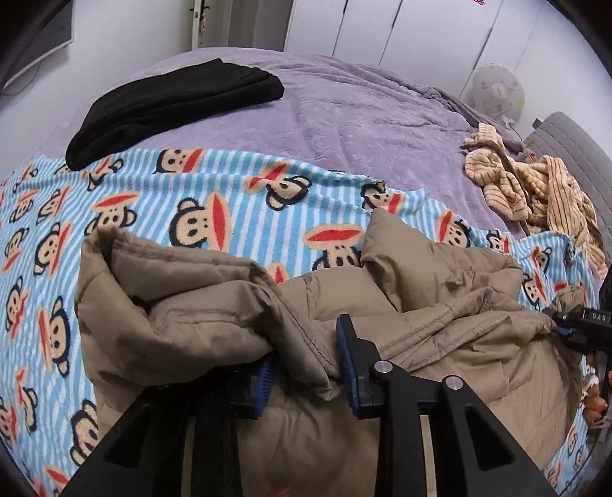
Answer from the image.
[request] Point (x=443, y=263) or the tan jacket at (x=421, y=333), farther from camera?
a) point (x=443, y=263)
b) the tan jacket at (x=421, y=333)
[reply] a
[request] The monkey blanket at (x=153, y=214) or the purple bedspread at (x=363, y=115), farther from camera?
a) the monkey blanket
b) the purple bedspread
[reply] b
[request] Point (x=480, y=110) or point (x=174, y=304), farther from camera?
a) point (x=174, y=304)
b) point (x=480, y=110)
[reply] b
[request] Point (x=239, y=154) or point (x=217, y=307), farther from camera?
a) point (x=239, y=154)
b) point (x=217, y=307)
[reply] a
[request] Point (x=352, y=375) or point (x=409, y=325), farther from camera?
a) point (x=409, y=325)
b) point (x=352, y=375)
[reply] a
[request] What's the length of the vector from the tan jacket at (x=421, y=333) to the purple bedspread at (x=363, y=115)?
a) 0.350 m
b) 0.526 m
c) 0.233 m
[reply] b
